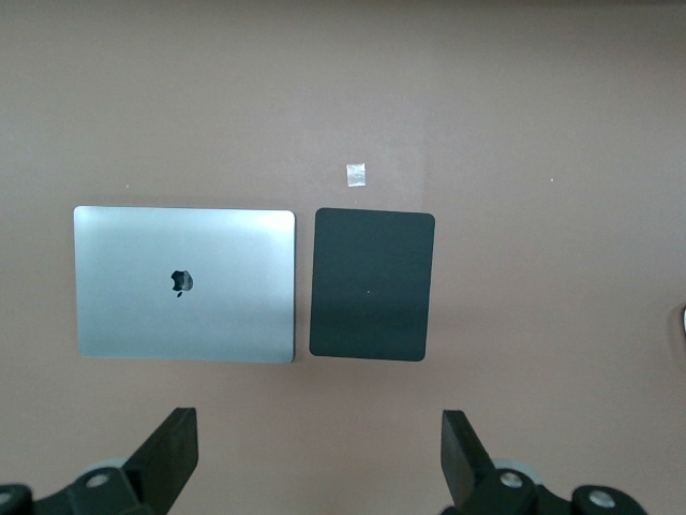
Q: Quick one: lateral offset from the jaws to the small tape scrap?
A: 2.3 cm right.
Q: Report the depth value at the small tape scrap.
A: 56.3 cm.
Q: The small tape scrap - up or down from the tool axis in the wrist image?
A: Up.
